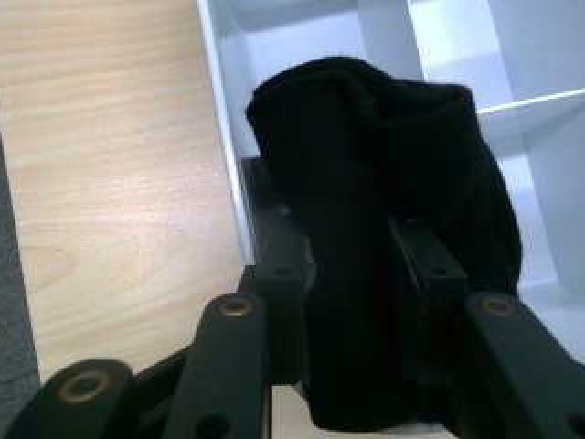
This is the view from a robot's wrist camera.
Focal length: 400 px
Input: I need to know if the black rolled sock @ (377, 227) is closer than 20 cm to the camera.
Output: yes
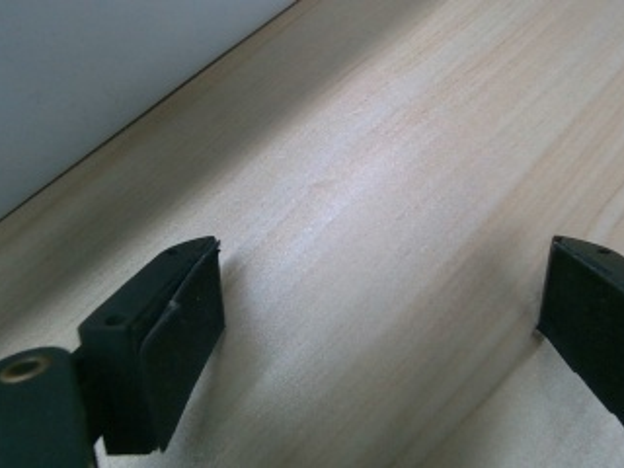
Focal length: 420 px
Input: I need to know if the box wall @ (47, 88) is closer than 4 cm to the camera.
Output: no
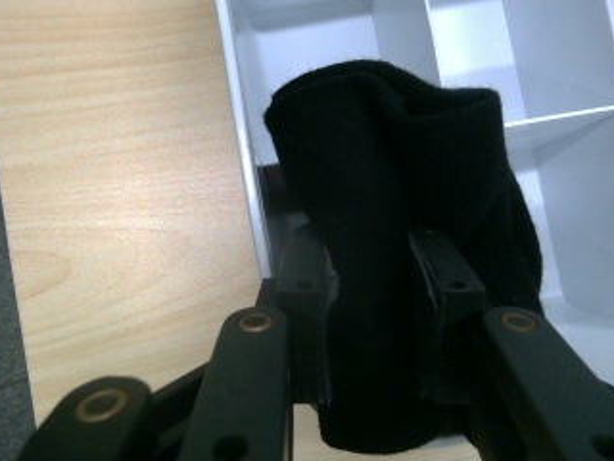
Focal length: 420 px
Input: I need to know if the divided tray @ (590, 145) is closer than 27 cm to the camera.
Output: yes
